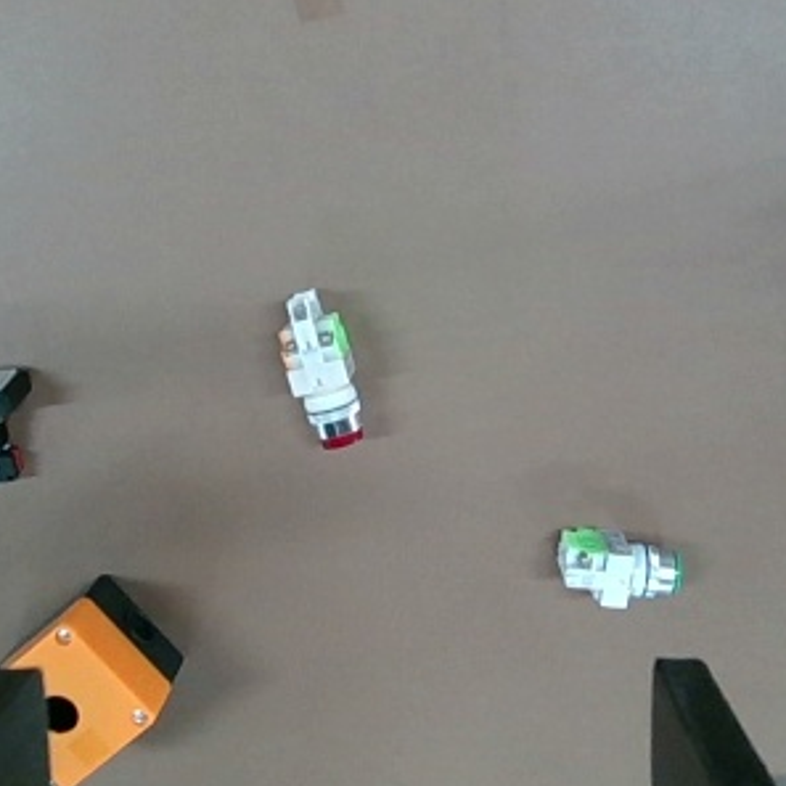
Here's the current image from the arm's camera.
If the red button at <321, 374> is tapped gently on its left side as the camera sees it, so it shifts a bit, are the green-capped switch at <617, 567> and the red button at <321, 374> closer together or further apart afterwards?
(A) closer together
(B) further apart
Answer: (A)
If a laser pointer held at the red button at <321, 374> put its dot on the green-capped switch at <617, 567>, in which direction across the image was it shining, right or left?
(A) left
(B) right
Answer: (B)
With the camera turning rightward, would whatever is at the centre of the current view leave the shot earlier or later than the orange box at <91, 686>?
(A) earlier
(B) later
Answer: (B)
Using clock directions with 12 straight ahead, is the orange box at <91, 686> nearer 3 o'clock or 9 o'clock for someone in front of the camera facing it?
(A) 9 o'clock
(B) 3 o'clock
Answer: (B)
